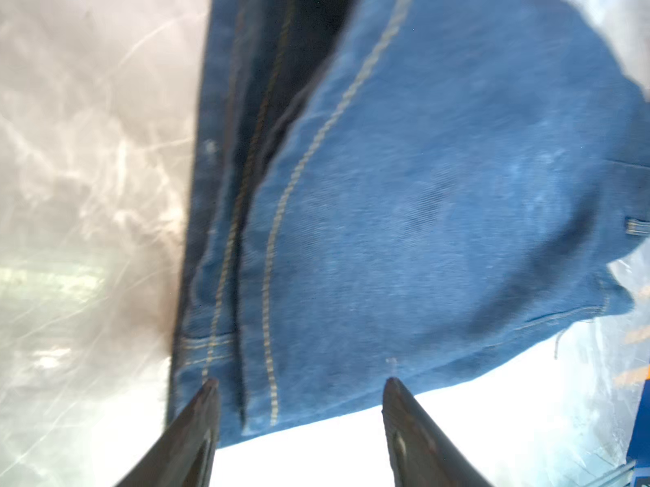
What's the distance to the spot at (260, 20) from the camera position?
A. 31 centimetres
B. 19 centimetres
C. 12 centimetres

C.

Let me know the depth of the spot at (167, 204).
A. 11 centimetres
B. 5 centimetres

A.

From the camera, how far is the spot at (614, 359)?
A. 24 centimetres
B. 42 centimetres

B.

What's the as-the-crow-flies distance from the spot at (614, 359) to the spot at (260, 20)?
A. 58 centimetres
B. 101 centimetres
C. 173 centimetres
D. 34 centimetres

A.

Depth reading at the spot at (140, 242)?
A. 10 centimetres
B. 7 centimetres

A.

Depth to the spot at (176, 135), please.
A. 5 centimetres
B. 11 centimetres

B.

